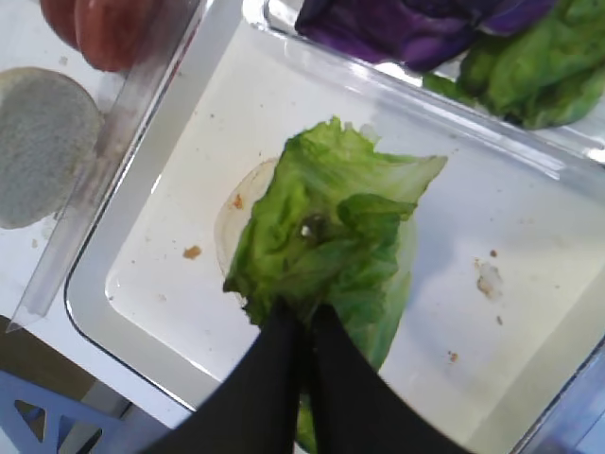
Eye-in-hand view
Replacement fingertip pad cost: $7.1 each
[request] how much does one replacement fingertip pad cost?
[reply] One replacement fingertip pad costs $7.1.
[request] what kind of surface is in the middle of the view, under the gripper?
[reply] It's a white, tray-like surface with a raised rim and a few crumbs on it.
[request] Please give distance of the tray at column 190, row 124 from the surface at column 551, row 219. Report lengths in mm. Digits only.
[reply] 207
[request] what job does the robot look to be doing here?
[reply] assembling a sandwich or burger
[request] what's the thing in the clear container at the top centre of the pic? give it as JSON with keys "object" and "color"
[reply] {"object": "leafy vegetable, looks like cabbage", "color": "purple"}
